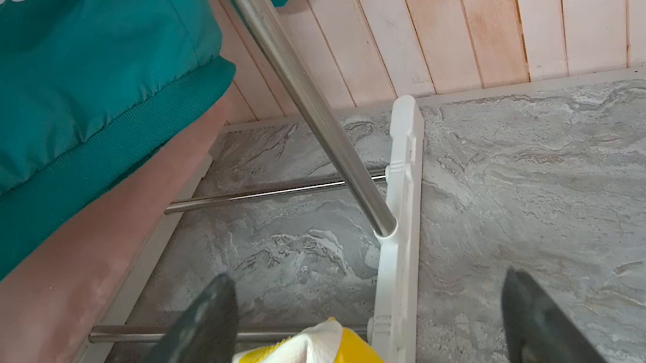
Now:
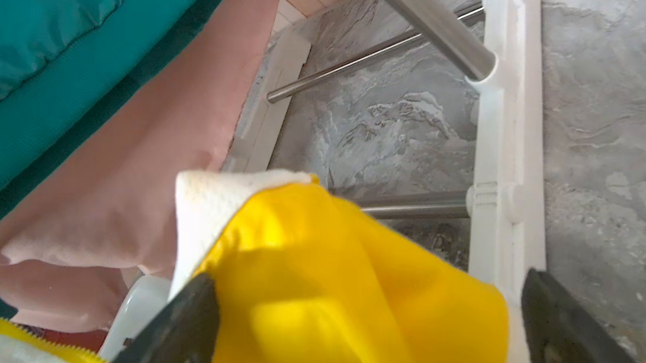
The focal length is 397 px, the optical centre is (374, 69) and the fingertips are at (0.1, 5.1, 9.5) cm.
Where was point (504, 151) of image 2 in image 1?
[396, 292]
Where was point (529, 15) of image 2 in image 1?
[415, 188]
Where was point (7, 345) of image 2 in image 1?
out of view
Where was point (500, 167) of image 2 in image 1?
[393, 305]
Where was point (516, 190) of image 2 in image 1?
[402, 323]
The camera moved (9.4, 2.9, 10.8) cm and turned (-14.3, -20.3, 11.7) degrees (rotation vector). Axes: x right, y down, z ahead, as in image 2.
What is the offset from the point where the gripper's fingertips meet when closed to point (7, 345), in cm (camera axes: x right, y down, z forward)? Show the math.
Same point in image 1: out of view, so can't triangulate
Depth by eye ~ 17.5 cm
Right of the camera ~ -16.2 cm
Down from the camera ~ 11.4 cm
From the fingertips = (right, down, depth) - fingertips = (-16.2, 11.4, 17.5) - (0.1, 5.1, 9.5) = (-16.3, 6.3, 8.0) cm
Between the fingers? no
